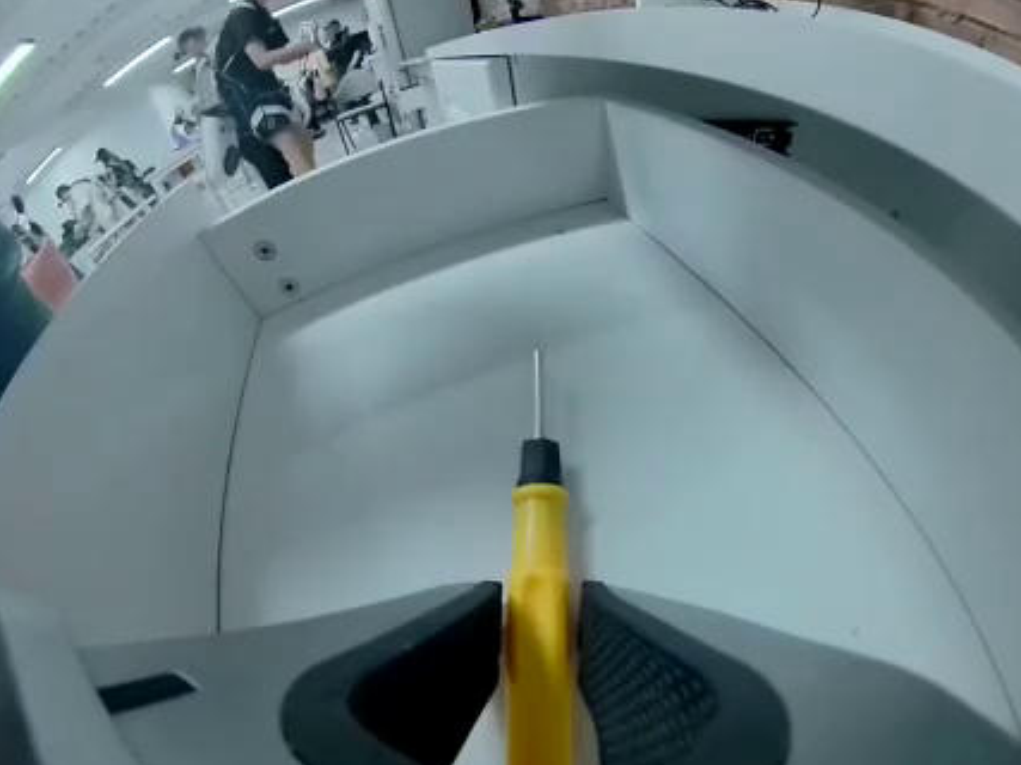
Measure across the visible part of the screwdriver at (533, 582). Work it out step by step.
Actual size: about 2.0 cm
Endpoints: (508, 582), (570, 582)
Apparent size = 570 - 508 = 62 px
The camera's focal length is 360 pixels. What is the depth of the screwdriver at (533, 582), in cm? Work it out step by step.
Distance from the camera = focal length * actual size / apparent size = 360 * 2.0 / 62 = 11.6 cm
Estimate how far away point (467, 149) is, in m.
0.206
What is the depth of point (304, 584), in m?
0.126
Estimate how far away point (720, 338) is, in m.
0.172
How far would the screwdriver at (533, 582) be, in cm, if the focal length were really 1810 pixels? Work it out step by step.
Distance from the camera = focal length * actual size / apparent size = 1810 * 2.0 / 62 = 58.4 cm
